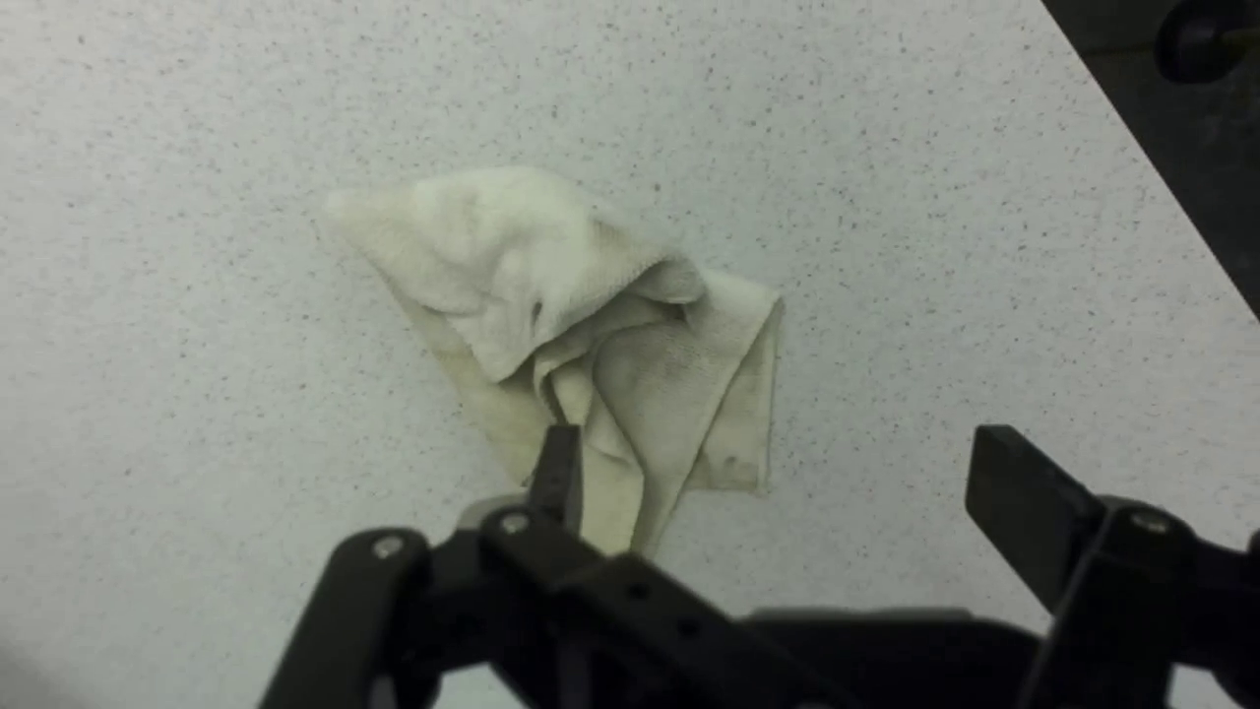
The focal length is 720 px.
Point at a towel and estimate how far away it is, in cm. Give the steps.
Location: (605, 338)
Endpoints: (462, 401), (680, 252)
Apparent span = sqrt((680 - 462)^2 + (401 - 252)^2) = 264 px
True span: about 11.8 cm
Depth = focal length * true span / apparent span = 720 * 11.8 / 264 = 32.2 cm
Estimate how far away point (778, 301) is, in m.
0.30
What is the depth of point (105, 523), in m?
0.37
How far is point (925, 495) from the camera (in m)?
0.33
